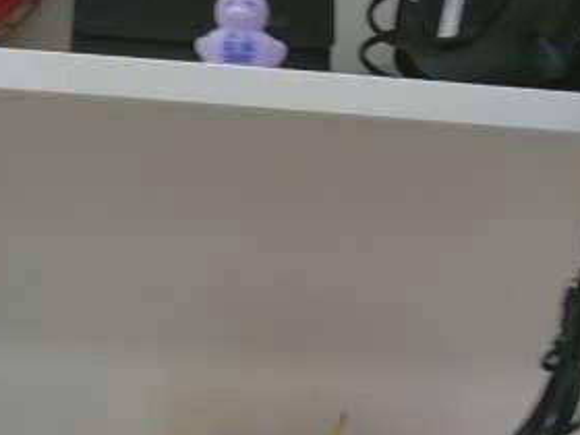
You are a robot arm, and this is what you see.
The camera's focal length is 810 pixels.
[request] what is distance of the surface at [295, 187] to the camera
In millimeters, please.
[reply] Somewhere near 627mm.
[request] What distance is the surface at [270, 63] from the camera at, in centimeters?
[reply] The depth is 43.4cm.
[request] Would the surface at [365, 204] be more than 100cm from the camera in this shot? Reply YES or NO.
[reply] NO
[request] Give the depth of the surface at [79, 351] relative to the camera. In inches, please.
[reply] I'd say 24.5in.
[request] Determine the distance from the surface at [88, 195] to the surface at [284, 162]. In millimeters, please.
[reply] About 151mm, straight-line.
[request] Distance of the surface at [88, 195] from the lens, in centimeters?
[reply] Around 60.8cm.
